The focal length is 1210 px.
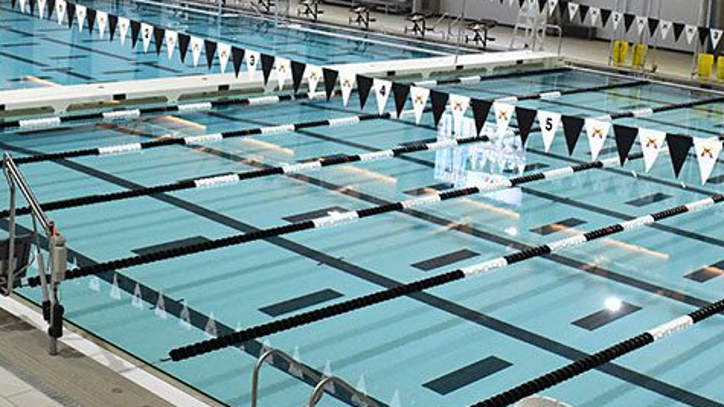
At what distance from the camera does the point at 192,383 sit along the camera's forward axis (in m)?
6.53

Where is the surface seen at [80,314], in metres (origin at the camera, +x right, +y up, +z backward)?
(-1.72, -0.68, -7.45)

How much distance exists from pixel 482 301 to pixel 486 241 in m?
1.45

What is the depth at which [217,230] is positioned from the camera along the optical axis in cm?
944

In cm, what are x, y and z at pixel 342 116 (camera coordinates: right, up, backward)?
(-23, 105, -1465)

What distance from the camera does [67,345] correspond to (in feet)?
21.0

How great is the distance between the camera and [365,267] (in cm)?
873

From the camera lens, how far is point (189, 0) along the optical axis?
1027 inches

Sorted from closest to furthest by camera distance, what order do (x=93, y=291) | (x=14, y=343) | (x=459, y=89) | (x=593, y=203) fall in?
(x=14, y=343) < (x=93, y=291) < (x=593, y=203) < (x=459, y=89)

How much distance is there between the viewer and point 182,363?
6.82 m

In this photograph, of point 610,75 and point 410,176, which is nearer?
point 410,176

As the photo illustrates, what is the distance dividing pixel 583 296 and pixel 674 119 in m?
7.49

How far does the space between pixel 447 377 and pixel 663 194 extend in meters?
5.24

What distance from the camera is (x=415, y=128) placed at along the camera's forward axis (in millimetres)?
14161

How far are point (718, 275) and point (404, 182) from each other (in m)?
3.42

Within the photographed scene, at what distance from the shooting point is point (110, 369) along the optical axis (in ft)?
20.1

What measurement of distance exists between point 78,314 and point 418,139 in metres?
6.71

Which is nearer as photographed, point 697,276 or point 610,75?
point 697,276

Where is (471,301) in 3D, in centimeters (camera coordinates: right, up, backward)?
(74, -66, -814)

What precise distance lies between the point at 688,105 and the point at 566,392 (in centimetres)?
1050

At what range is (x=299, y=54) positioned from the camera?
1945cm

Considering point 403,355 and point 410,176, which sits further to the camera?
point 410,176

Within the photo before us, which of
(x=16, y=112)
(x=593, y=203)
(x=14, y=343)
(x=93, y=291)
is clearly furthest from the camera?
(x=16, y=112)
